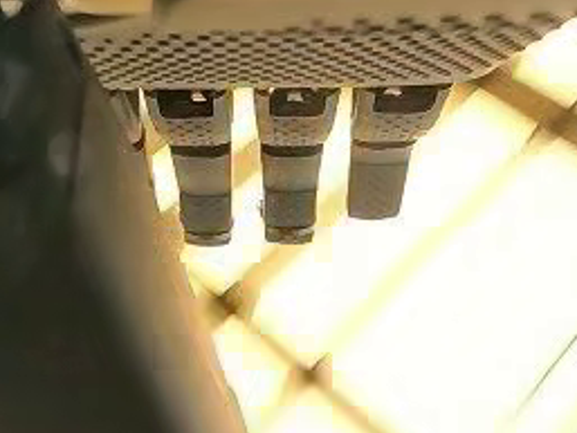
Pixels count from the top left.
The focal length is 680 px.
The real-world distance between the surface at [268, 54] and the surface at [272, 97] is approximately 5.2 cm.
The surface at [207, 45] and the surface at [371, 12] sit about 1.9 cm from each other.
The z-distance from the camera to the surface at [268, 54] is 8.8 cm.
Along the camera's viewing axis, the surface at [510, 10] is 7.5 cm out.
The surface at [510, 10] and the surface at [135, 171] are 4.1 cm apart.
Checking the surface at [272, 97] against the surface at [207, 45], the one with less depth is the surface at [207, 45].
